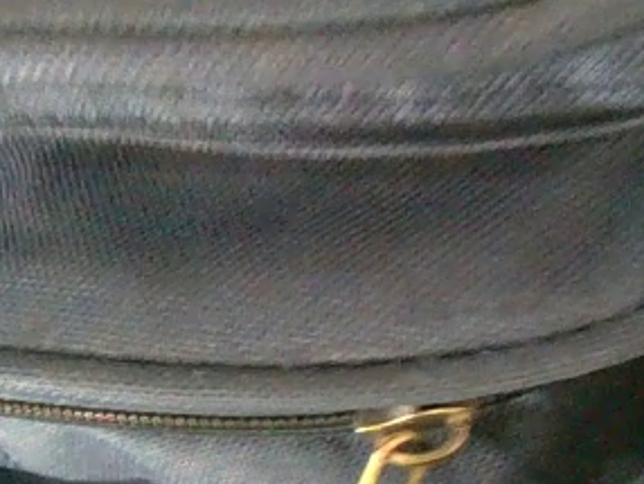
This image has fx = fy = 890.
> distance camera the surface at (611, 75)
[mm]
~80 millimetres.
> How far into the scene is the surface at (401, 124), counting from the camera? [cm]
~8.4 centimetres.
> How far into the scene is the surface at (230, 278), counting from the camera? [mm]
~95 millimetres.
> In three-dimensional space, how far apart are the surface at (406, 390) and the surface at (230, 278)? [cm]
~2.2 centimetres.
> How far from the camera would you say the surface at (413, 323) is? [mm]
~89 millimetres.
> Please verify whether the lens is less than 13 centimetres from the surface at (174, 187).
Yes.
